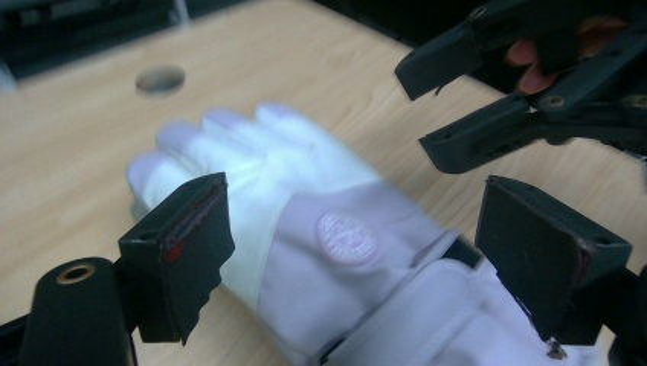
<question>From where this photo was taken, how far away is the surface at (x=620, y=17)?</question>
<answer>142 mm</answer>
<question>Distance, the glove located at (x=305, y=199) to the surface at (x=620, y=17)?</question>
<answer>159 mm</answer>
<question>How much more distant from the viewpoint is the surface at (x=569, y=16) than the surface at (x=502, y=227)?</question>
<answer>64 mm</answer>
<question>Report the depth value at the glove located at (x=305, y=199).</question>
<answer>165 mm</answer>
<question>Taking depth into account, what's the distance between the surface at (x=290, y=314) and the surface at (x=611, y=109)?</question>
<answer>142 mm</answer>
<question>is the surface at (x=551, y=40) more distant from the lens than the surface at (x=611, y=109)</question>
<answer>yes</answer>
